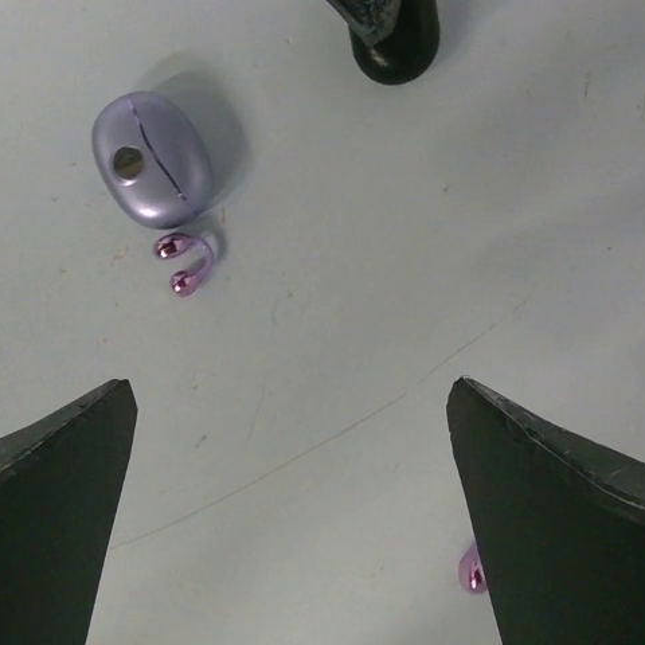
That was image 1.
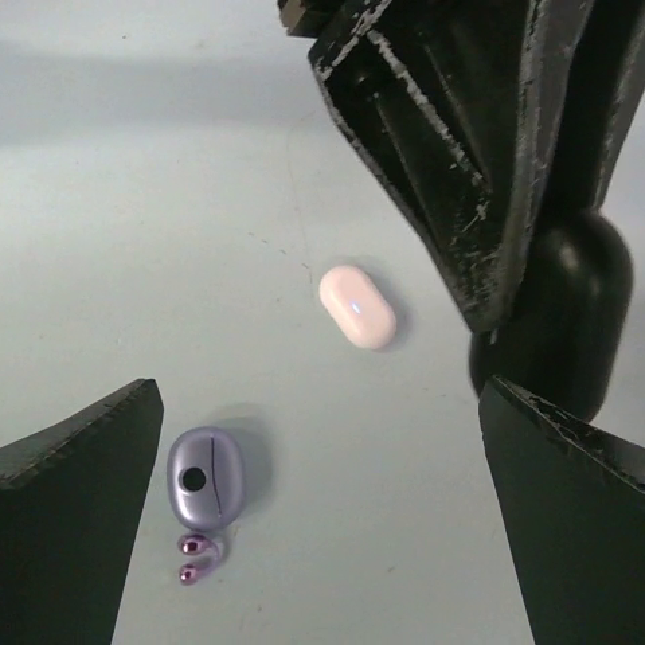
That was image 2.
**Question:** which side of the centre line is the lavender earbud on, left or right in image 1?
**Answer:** left

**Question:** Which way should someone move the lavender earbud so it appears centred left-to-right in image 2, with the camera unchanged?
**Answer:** right

